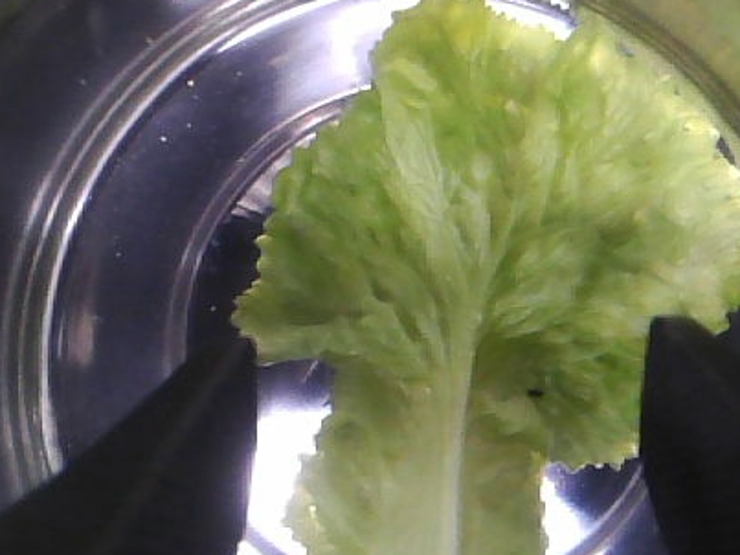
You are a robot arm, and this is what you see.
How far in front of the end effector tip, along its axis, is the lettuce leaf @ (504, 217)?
10.0 cm
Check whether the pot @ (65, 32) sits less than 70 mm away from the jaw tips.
No
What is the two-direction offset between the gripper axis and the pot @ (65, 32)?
7.2 cm left, 3.0 cm up
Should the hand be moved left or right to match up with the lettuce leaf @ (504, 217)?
Right
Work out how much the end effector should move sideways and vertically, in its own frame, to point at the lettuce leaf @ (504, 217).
1.6 cm right, 2.3 cm down
